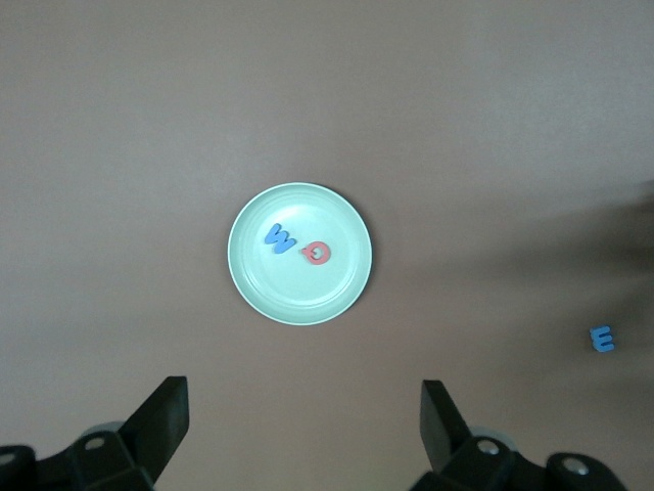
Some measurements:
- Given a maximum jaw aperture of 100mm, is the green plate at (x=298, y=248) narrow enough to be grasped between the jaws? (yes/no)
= No
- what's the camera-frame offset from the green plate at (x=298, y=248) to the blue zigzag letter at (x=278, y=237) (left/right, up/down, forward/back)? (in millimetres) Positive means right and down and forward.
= [-29, -14, -4]
